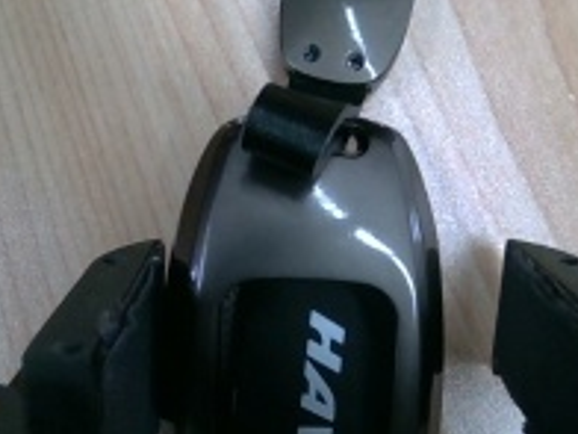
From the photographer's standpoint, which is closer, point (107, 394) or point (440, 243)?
point (107, 394)

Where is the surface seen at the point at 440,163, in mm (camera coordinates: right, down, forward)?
(26, -9, 110)

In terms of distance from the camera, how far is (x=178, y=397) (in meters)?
0.079

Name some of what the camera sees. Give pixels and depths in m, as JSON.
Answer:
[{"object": "metal clip", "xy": [349, 10], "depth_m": 0.101}, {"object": "dark glossy key fob", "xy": [305, 385], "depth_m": 0.079}]

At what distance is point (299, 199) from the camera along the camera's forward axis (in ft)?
0.255

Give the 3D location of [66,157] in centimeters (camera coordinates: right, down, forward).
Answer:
(-3.8, -1.0, 10.8)

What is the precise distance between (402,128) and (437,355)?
0.044 metres

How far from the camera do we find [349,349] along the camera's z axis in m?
0.078

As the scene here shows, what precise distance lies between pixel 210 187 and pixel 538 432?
0.052 meters

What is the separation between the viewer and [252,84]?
110 mm

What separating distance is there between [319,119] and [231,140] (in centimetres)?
1.2

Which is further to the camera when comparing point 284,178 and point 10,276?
point 10,276

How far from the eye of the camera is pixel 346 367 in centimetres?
7.8

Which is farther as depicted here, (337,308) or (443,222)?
(443,222)

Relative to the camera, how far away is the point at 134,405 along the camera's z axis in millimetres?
70

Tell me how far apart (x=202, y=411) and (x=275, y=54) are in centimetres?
6.1

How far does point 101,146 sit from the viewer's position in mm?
108

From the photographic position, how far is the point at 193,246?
0.078m
